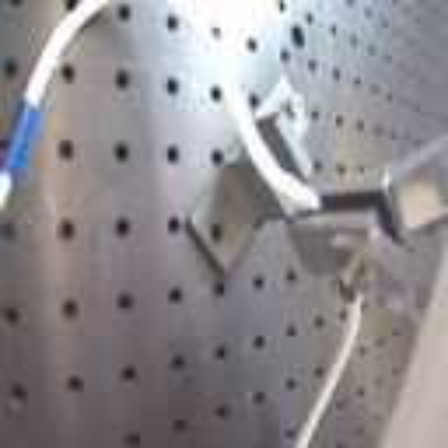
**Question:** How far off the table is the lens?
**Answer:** About 0.151 m

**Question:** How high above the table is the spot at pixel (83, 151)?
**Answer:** About 0.000 m

